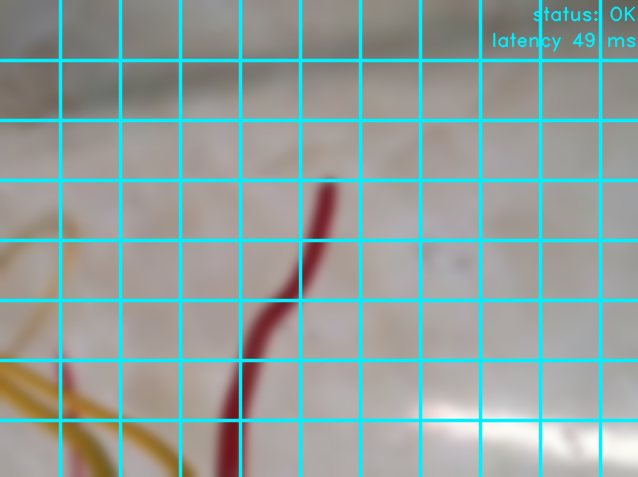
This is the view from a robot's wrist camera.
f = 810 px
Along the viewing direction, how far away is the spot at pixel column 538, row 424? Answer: 18.8 cm
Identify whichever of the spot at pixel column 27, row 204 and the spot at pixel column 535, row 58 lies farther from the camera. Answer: the spot at pixel column 27, row 204
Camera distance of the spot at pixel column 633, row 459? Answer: 17.7 cm
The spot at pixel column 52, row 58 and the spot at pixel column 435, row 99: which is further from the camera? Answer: the spot at pixel column 52, row 58
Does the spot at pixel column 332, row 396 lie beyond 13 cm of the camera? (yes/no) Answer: yes
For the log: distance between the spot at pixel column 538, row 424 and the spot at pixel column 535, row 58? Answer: 8.1 cm
